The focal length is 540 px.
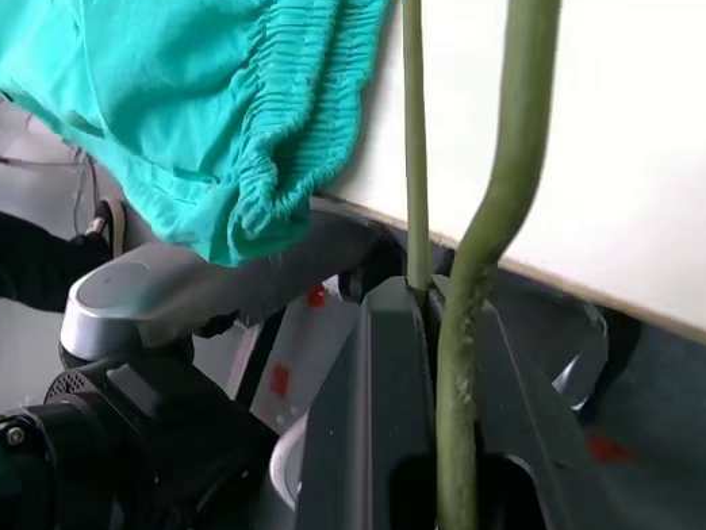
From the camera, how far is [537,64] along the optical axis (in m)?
0.05

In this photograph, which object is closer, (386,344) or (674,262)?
(386,344)

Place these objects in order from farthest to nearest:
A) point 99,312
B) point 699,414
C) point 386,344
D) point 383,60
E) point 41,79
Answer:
point 699,414
point 99,312
point 41,79
point 383,60
point 386,344

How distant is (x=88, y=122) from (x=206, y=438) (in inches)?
7.17

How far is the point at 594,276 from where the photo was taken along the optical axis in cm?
13.8

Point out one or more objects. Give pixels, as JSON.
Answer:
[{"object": "wire hanger", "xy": [520, 134]}]

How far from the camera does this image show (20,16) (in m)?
0.28

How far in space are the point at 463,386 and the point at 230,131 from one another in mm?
143

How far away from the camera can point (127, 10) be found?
18.7 cm

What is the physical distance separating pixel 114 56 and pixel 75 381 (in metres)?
0.20

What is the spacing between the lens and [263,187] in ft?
0.57

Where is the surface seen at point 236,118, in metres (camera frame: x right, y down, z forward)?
(-0.039, -0.050, 0.179)

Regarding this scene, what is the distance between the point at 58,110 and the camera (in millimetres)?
241

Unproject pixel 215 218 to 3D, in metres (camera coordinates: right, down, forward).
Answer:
(-0.047, -0.016, 0.183)

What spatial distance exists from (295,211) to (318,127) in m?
0.03

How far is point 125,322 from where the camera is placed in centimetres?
38.7

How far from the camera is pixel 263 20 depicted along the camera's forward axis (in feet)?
0.58

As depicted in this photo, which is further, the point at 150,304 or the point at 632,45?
the point at 150,304
